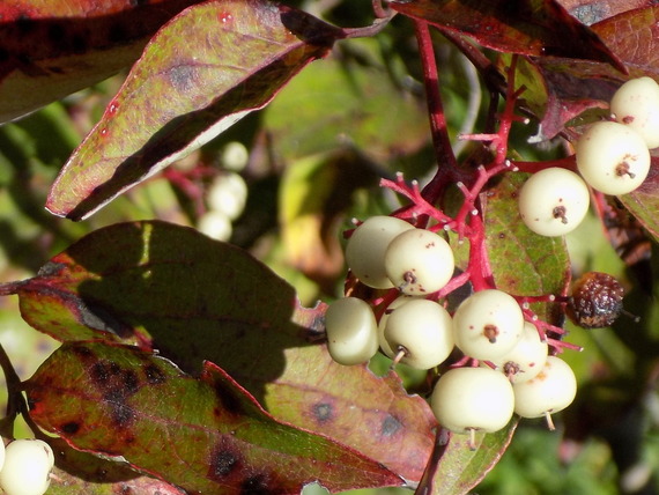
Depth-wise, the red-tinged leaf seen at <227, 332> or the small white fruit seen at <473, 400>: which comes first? The small white fruit.
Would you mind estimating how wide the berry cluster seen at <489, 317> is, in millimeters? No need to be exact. 24 mm.
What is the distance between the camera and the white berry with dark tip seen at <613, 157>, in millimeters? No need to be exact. 125 mm.
